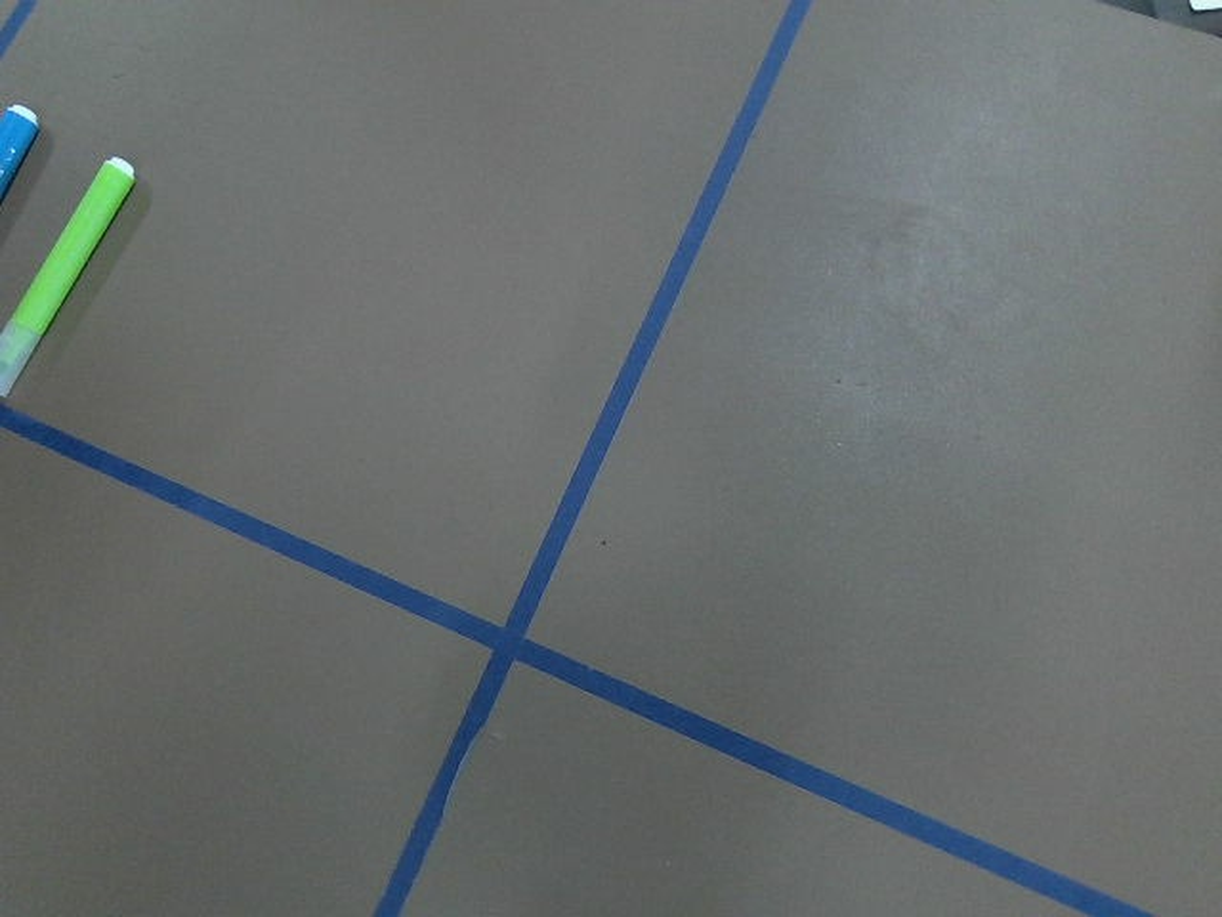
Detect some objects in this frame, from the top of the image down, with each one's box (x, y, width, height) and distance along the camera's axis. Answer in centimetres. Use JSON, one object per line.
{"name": "blue marker", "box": [0, 105, 38, 96], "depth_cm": 46.0}
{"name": "green marker", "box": [0, 157, 136, 240], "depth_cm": 44.7}

